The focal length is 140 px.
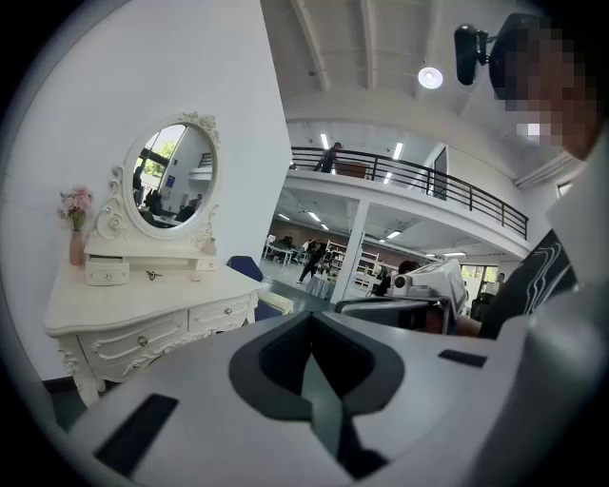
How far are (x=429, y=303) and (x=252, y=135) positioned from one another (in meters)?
1.316

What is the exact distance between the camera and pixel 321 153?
3939 mm

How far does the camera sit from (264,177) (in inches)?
48.08

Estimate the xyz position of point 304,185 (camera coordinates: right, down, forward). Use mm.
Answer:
(-69, -1502, 3513)

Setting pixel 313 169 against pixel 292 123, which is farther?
pixel 292 123

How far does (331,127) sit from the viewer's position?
4.249 metres

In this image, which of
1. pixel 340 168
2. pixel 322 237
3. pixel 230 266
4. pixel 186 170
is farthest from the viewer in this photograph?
pixel 322 237

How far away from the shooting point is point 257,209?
4.213 ft

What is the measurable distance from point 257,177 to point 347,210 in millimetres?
3530

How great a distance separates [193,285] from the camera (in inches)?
21.45

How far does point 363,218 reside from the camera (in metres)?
2.984

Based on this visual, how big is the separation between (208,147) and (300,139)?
5722mm

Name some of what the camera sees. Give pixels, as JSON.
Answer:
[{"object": "vanity", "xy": [143, 304]}]

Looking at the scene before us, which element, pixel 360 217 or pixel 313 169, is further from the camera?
pixel 313 169

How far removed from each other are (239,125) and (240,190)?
0.476 m

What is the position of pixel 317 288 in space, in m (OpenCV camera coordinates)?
(0.220, 1.031, 3.182)

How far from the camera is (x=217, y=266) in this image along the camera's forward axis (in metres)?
0.832

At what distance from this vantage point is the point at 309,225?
6219mm
